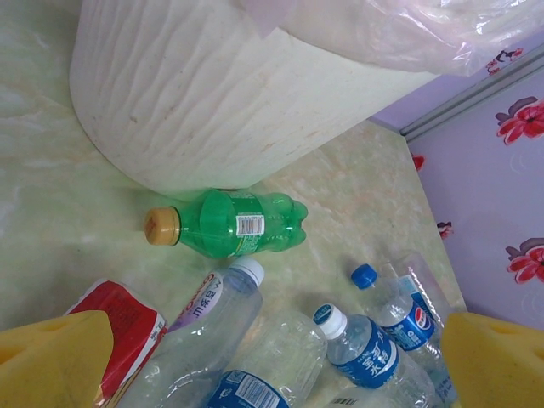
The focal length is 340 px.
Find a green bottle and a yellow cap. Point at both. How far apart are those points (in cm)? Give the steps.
Green bottle: pixel (223, 224), depth ≈ 27.8 cm
Yellow cap: pixel (163, 225), depth ≈ 25.6 cm
Offset in the image plane ≈ 4.3 cm
Depth offset = 27.8 − 25.6 = 2.2 cm
Straight-line distance = √(offset in the image plane² + depth offset²) = √(4.3² + 2.2²) = 4.8 cm
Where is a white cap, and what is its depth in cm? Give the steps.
Pixel: (244, 263)
Edge pixels: (235, 260), (263, 277)
Apparent size = √((263 − 235)² + (277 − 260)²) = 33 px
True size ≈ 3.0 cm
Depth = focal length × true size / apparent size = 340 × 3.0 / 33 = 30.9 cm
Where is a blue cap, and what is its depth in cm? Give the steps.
Pixel: (363, 276)
Edge pixels: (356, 284), (372, 268)
Apparent size = √((372 − 356)² + (284 − 268)²) = 23 px
True size ≈ 2.9 cm
Depth = focal length × true size / apparent size = 340 × 2.9 / 23 = 42.9 cm
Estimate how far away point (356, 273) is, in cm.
42.6
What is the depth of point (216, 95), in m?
0.20
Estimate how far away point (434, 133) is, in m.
0.79
